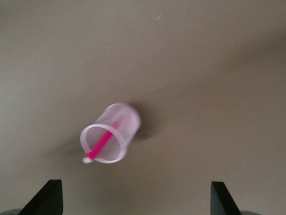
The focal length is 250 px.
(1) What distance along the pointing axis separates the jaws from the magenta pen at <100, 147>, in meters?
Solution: 0.323
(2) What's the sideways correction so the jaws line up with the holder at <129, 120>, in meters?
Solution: 0.039 left
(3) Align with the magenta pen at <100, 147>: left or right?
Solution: left
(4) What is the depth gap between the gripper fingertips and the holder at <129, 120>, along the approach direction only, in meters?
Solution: 0.338
